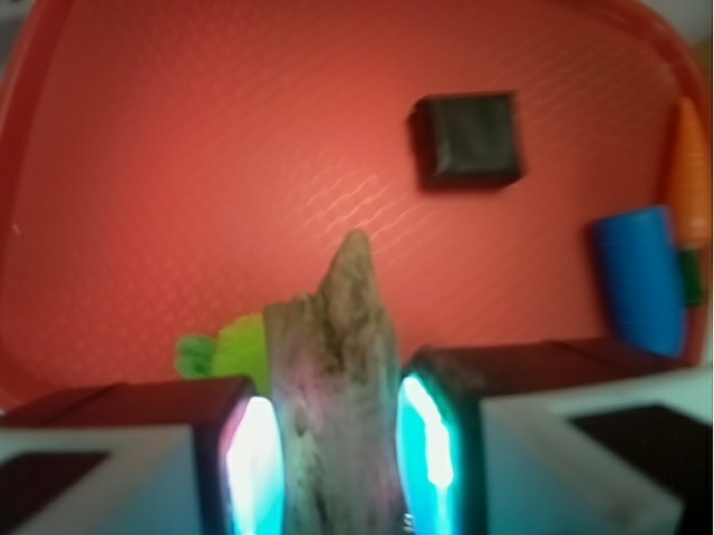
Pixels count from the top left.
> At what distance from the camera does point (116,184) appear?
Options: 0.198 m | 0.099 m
0.198 m
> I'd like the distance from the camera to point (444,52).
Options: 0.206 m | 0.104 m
0.206 m
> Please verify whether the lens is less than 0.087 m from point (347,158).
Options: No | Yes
No
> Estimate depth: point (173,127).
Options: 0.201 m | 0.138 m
0.201 m
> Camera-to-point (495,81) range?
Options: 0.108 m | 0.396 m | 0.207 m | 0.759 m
0.207 m
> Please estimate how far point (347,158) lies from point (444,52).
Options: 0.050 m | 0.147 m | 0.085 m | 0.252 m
0.085 m
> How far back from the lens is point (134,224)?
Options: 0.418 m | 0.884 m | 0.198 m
0.198 m
